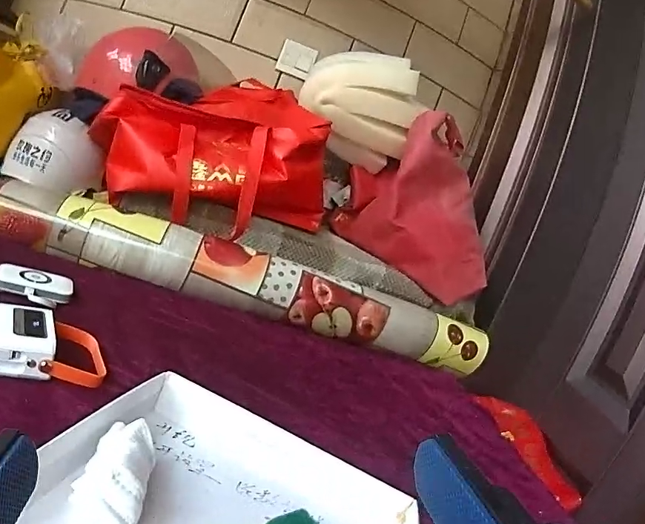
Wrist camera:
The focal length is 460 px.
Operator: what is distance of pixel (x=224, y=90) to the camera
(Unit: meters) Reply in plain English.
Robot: From the lens, pixel (x=224, y=90) is about 0.778 meters away.
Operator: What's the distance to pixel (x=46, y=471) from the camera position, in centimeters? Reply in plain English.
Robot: Seen from the camera, pixel (x=46, y=471) lies at a depth of 21.7 centimeters.
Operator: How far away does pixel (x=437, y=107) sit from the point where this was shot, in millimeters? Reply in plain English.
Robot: Seen from the camera, pixel (x=437, y=107) lies at a depth of 1156 millimeters.
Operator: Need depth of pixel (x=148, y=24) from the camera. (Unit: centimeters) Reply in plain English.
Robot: The camera is separated from pixel (x=148, y=24) by 90.4 centimeters.
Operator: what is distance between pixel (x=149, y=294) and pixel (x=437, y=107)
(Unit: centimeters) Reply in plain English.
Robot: A string stretched from pixel (x=149, y=294) to pixel (x=437, y=107) would measure 91.9 centimeters.
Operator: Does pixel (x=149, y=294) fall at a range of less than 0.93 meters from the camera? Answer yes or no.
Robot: yes
